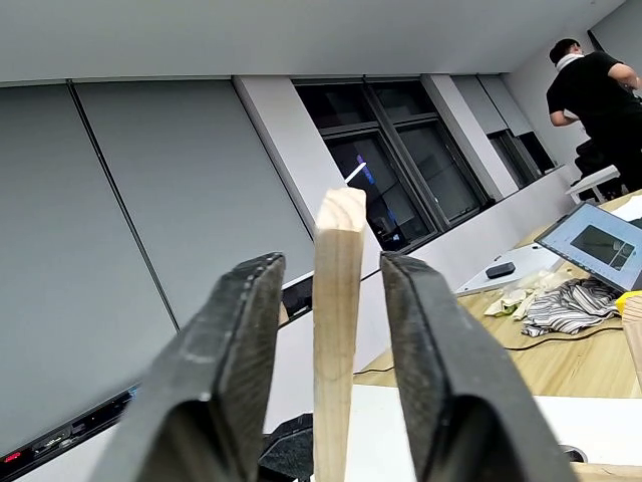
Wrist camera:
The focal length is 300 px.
Comparing how far point <218, 329> and point <326, 267> are from the camera, the farther is point <326, 267>.
Measured from the camera, the farther of point <344, 439> and point <564, 387> is point <564, 387>.
Relative to the camera, point <334, 436> sits at a depth of twelve centimetres.
The Euclidean distance from point <326, 267> to point <280, 266> measures two centimetres.
